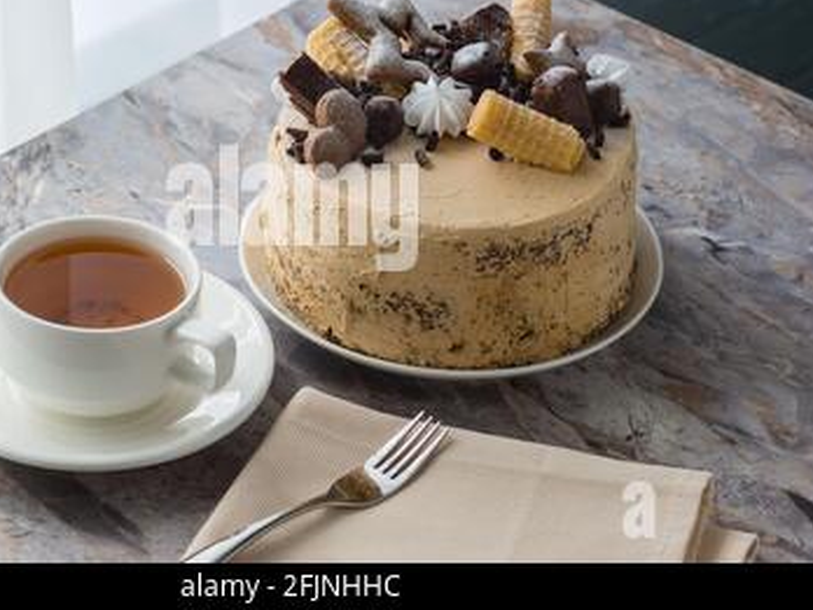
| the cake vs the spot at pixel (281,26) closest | The cake |
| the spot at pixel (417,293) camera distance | 1.20 m |
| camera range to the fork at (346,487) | 1.12 m |
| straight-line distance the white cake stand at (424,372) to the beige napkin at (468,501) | 0.10 m |
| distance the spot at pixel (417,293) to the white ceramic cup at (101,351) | 0.16 m |
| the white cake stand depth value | 1.21 m |
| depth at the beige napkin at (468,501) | 1.12 m |
